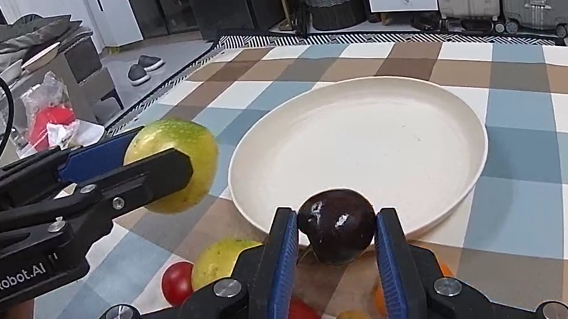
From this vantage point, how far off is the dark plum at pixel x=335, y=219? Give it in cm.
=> 11.4 centimetres.
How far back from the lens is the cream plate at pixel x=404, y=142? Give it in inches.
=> 11.5 inches.
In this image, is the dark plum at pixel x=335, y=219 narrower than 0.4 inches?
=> No.
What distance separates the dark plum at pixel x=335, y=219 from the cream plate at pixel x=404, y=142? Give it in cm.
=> 18.8 centimetres.
